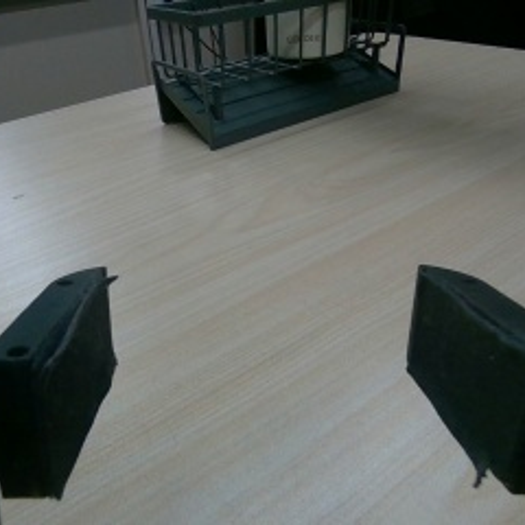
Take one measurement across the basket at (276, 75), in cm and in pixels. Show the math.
Physical size ≈ 25.0 cm
Edges: (154, 74), (399, 74)
Size in pixels = 399 − 154 = 245 px
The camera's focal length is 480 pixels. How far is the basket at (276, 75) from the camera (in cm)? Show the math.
Distance from the camera = focal length × physical size ÷ size in pixels = 480 × 25.0 ÷ 245 = 49.0 cm
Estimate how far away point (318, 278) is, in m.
0.251
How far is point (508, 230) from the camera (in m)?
0.274
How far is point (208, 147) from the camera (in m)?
0.412
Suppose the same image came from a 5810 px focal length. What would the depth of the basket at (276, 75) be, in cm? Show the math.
Distance from the camera = focal length × physical size ÷ size in pixels = 5810 × 25.0 ÷ 245 = 592.9 cm
